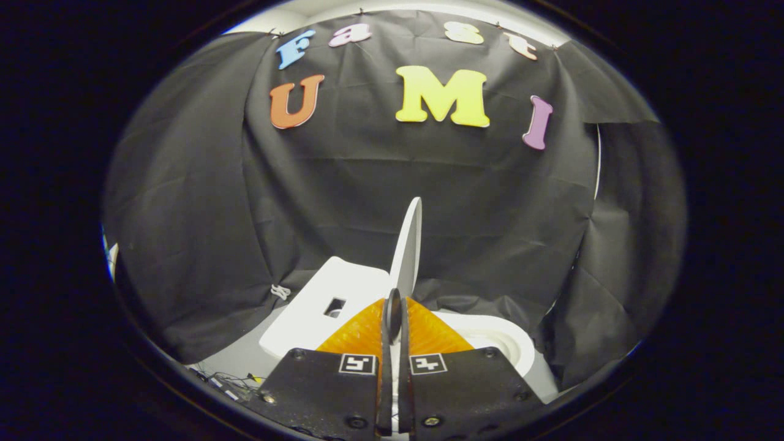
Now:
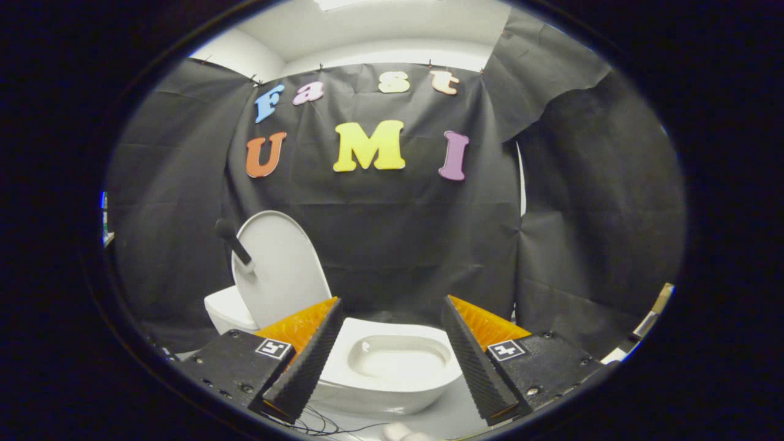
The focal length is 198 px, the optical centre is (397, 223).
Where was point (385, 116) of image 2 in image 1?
[460, 65]
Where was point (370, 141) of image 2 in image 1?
[446, 89]
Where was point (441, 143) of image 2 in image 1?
[526, 107]
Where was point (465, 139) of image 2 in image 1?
[550, 108]
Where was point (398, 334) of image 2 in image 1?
[475, 324]
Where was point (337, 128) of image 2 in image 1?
[398, 70]
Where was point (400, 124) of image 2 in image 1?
[482, 76]
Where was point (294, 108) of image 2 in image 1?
[332, 49]
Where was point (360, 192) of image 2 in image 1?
[429, 149]
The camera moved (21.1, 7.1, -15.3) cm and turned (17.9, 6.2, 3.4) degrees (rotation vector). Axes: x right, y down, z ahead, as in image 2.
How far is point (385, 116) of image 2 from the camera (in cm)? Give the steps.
Match in image 1: (460, 65)
Lens distortion: too large to triangulate
Depth ≈ 87.2 cm
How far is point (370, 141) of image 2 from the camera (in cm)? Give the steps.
Match in image 1: (446, 89)
Lens distortion: too large to triangulate
Depth ≈ 88.6 cm
